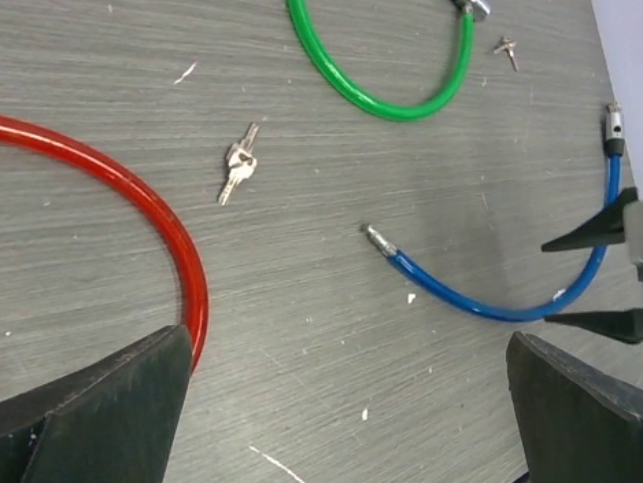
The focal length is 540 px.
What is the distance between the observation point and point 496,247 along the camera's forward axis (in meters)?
0.54

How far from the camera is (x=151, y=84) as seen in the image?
35.3cm

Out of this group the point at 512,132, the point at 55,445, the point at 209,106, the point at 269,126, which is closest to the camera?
the point at 55,445

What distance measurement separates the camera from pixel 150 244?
0.33 m

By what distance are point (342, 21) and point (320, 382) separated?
301mm

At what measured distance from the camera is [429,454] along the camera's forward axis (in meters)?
0.42

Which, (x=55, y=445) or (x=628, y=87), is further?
(x=628, y=87)

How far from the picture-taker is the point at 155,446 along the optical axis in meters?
0.12

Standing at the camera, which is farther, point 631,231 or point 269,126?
point 269,126

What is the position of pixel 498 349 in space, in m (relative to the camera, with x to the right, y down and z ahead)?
(0.170, 0.103, 0.503)

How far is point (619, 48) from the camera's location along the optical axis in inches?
32.25

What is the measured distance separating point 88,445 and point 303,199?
320 millimetres

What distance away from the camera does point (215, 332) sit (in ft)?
1.12

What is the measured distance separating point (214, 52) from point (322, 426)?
27.1 centimetres

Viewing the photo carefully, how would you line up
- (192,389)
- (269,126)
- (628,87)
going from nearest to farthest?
(192,389), (269,126), (628,87)

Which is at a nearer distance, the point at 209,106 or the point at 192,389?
the point at 192,389

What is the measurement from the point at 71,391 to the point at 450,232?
0.43 metres

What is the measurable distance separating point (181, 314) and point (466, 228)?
29.4 cm

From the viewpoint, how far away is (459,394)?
460 mm

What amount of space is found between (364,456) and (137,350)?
307 millimetres

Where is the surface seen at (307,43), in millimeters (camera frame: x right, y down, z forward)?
(-10, -154, 432)

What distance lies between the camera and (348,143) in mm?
443

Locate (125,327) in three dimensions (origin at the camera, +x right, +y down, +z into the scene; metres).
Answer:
(-0.112, 0.049, 0.311)
